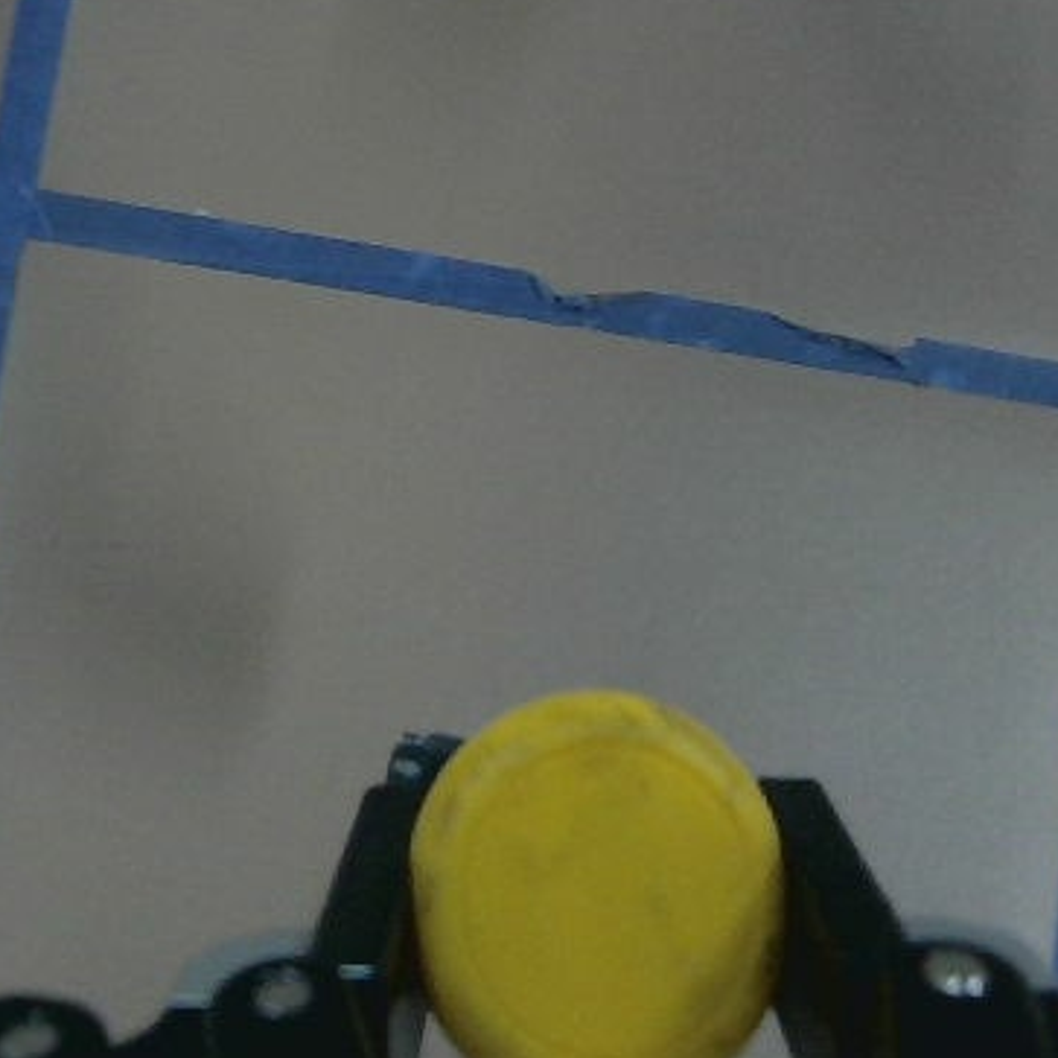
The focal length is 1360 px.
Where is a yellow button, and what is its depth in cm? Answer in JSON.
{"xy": [593, 849], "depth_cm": 13.7}
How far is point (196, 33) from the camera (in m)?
0.268
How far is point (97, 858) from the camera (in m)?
0.253
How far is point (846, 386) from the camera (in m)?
0.283
